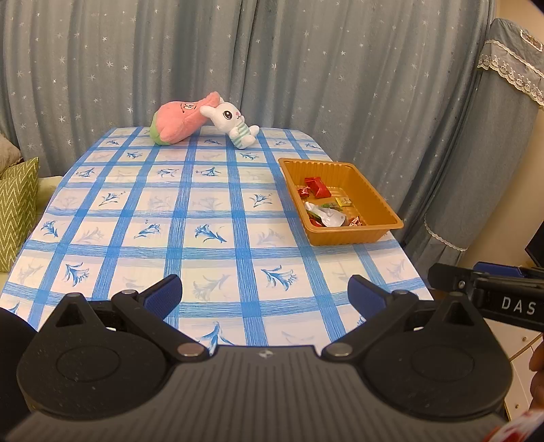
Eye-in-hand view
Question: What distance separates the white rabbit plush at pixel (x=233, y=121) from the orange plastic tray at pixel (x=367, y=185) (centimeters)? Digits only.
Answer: 42.5

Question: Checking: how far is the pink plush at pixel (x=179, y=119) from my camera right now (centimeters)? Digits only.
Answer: 69.0

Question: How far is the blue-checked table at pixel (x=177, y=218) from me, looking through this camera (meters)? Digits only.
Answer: 0.490

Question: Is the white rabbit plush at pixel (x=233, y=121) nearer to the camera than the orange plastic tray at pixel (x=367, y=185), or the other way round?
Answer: orange plastic tray

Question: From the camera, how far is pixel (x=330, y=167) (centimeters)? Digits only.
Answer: 64.2

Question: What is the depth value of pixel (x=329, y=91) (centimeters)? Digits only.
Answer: 97.1

